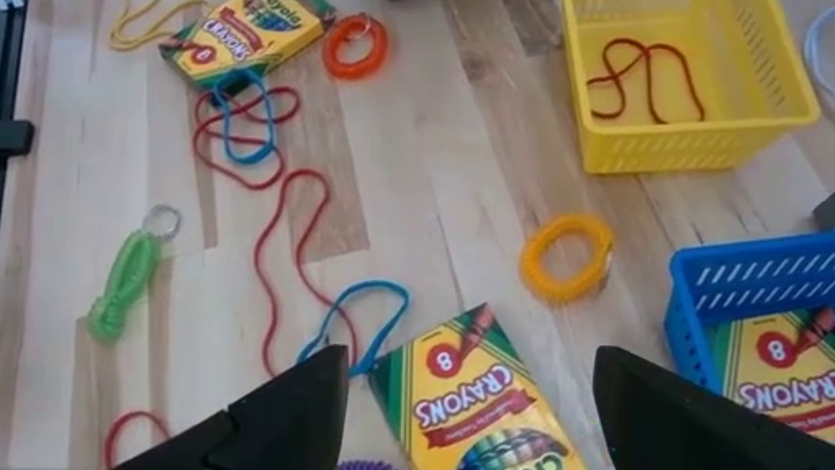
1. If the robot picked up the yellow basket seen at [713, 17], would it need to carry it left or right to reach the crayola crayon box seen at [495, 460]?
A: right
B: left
B
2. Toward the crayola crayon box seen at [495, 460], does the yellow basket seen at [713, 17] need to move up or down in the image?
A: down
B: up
A
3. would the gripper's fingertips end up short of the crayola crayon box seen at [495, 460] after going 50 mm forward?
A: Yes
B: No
A
